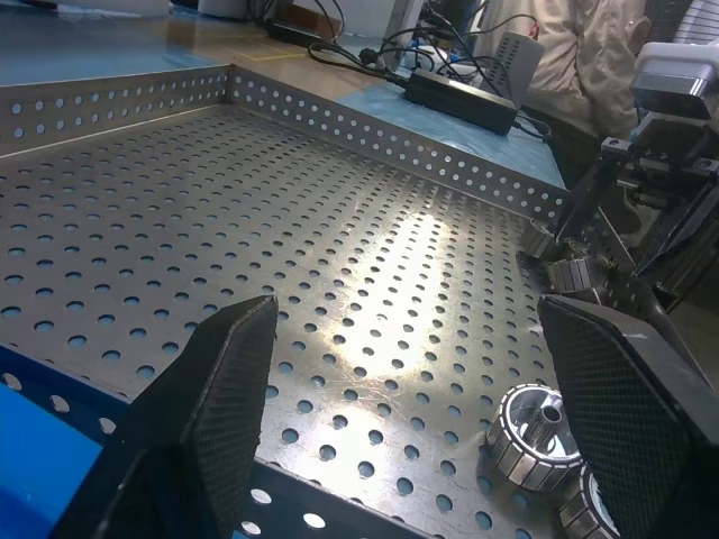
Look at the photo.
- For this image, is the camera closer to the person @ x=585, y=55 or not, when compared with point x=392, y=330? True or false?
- false
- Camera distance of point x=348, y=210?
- ~32.7 cm
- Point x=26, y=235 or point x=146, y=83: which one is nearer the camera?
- point x=26, y=235
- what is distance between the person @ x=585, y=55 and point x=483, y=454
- ~135.8 cm
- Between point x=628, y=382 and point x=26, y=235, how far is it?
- ~24.3 cm
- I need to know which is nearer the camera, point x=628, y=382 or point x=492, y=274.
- point x=628, y=382
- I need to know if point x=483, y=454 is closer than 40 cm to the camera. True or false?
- true
